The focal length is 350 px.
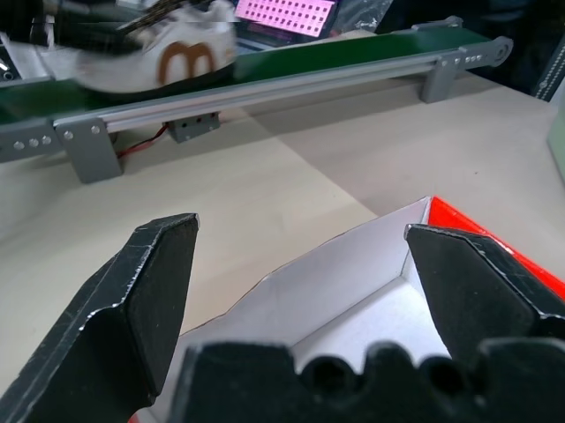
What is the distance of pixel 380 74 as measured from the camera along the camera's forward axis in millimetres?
457

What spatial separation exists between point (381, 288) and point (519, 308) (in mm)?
211

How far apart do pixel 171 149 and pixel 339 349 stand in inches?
11.77

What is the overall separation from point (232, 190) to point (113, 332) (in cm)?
30.4

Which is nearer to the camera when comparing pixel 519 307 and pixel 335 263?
pixel 519 307

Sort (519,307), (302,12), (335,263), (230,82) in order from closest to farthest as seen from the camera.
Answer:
(519,307), (335,263), (230,82), (302,12)

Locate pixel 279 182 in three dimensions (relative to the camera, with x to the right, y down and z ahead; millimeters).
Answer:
(0, -30, 370)

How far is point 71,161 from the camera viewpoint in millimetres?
345

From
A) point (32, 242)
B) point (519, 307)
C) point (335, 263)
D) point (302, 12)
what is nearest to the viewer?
point (519, 307)

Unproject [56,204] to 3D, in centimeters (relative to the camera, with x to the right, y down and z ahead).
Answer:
(-21.9, -0.6, 34.0)

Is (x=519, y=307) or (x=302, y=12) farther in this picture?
(x=302, y=12)

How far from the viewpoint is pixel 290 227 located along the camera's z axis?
32.0 cm

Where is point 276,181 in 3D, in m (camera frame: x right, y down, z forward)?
(-0.002, -0.032, 0.371)

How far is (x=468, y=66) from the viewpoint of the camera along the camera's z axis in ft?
1.667

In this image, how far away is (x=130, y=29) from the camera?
12.41 inches

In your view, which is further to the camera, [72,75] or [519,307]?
[72,75]

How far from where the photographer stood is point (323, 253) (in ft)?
0.704

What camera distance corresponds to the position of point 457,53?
48.7cm

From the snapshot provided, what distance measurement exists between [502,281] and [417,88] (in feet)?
1.789

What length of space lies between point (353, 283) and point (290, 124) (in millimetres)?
273

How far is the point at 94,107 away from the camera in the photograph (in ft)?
1.120

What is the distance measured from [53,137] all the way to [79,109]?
3.6 cm

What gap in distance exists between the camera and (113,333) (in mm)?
59
